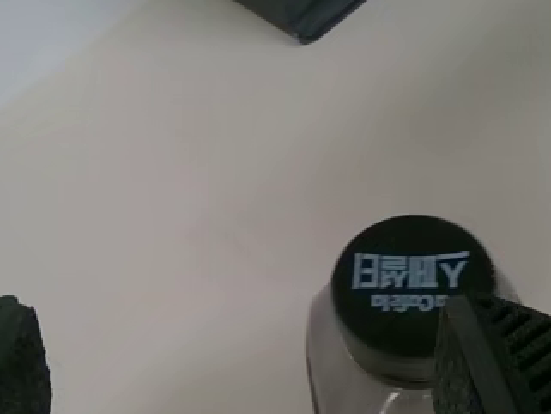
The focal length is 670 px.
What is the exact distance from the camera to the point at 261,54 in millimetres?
454

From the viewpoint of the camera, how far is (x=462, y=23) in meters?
0.430

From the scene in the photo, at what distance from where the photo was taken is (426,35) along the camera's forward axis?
43.1 centimetres

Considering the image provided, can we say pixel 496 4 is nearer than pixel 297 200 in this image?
No

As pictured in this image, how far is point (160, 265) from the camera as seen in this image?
378mm

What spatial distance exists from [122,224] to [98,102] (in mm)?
107

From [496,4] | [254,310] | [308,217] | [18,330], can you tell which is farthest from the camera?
[496,4]

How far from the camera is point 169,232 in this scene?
1.276ft

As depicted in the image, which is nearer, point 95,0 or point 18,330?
point 18,330

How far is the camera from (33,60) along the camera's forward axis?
1.579ft

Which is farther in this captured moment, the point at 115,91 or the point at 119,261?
the point at 115,91

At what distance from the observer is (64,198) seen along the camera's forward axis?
1.385ft

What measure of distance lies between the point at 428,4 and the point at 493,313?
37.1 centimetres

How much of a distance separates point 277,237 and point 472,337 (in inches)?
10.50

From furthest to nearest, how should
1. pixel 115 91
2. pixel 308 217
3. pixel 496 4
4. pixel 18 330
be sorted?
pixel 115 91
pixel 496 4
pixel 308 217
pixel 18 330

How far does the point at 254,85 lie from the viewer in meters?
0.441

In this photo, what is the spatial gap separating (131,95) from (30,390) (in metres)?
0.368

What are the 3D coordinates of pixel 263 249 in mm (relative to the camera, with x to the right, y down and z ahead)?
(-7, 24, 368)

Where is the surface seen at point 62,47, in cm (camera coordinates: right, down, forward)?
(-15.3, -11.4, 49.0)

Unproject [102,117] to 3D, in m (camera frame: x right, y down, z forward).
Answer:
(-0.116, -0.059, 0.454)

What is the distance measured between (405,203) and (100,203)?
0.185 meters

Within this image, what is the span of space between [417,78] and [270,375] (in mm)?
203

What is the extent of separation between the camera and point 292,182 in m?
0.389
